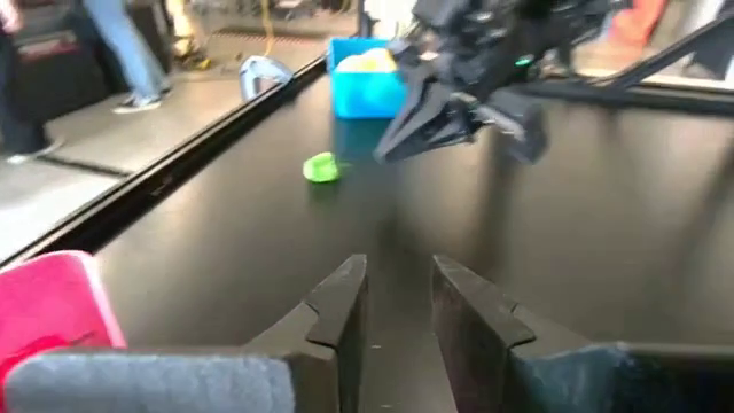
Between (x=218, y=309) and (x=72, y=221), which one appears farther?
(x=72, y=221)

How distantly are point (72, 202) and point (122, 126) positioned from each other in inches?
32.74

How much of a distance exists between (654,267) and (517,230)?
4.03 inches

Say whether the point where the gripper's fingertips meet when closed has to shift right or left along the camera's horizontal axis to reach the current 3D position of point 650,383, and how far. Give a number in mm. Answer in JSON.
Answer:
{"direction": "right", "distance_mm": 17}

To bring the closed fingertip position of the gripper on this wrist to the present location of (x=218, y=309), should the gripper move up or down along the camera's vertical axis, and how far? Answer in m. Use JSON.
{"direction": "down", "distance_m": 0.046}

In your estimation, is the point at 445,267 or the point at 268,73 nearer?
the point at 445,267

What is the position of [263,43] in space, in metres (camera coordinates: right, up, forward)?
(-1.095, 1.716, 3.808)

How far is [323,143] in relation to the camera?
0.44 m

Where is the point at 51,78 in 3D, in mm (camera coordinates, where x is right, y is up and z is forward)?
(-2038, 839, 2353)

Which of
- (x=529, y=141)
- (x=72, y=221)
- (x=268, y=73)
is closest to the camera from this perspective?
(x=529, y=141)

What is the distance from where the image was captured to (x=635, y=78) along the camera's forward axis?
56.6 centimetres

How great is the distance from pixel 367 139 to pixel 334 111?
0.312ft

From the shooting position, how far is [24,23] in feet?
7.92

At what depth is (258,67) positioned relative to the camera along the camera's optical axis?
1.886 ft

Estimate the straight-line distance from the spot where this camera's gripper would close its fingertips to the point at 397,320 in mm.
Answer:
138

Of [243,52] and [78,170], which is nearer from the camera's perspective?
[78,170]

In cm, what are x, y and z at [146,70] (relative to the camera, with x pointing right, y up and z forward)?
(-163.4, 101.7, 269.3)

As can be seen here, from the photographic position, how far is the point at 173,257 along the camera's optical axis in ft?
0.92

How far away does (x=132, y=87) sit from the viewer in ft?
8.85

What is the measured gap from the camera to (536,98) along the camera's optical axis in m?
0.58

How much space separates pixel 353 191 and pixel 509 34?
185mm

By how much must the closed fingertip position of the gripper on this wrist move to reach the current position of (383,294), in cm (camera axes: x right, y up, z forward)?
(0.0, -3.9, 14.6)

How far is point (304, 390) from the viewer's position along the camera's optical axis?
0.04m

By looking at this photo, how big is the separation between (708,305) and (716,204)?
0.16 metres

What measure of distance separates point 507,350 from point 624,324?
23.7 centimetres

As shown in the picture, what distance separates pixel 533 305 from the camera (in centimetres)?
25.1

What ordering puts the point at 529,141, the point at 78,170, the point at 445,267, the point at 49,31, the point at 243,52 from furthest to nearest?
the point at 243,52 > the point at 49,31 > the point at 78,170 > the point at 529,141 > the point at 445,267
